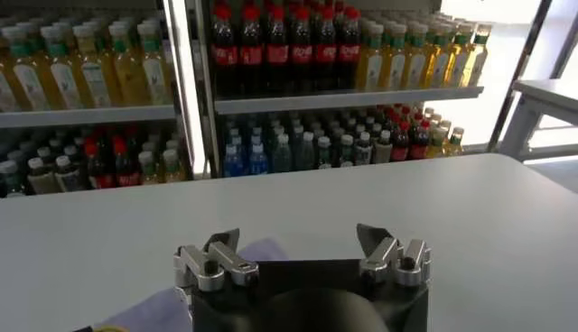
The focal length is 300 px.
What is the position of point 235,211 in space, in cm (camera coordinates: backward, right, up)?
(-30.6, -5.9, -4.6)

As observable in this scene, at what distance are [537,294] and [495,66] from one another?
1.869 m

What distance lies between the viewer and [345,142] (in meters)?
0.976

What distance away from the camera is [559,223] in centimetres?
30.1

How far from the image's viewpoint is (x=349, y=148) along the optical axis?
0.974m

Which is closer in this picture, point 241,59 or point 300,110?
point 241,59

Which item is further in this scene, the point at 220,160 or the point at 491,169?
the point at 220,160

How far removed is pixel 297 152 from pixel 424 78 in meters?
0.470

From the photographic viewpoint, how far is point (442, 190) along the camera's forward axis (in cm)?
34.7

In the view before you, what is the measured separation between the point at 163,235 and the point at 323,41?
2.396ft

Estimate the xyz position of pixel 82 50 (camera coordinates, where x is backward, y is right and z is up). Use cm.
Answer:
(-73.1, -52.3, 29.2)

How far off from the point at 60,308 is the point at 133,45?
29.06 inches

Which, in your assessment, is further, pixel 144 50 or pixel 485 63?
pixel 485 63

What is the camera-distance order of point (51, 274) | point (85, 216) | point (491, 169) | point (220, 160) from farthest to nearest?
point (220, 160), point (491, 169), point (85, 216), point (51, 274)

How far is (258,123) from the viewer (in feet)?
3.607

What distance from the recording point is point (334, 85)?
91.0 cm

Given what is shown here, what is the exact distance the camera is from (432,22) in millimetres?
918

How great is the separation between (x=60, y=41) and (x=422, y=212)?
0.886 metres

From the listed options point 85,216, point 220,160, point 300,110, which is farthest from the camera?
point 300,110

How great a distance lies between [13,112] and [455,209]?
3.270 feet

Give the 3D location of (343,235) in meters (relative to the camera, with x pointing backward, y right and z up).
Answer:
(-0.279, 0.048, -0.065)

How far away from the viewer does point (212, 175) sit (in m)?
0.907

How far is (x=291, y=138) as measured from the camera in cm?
100.9
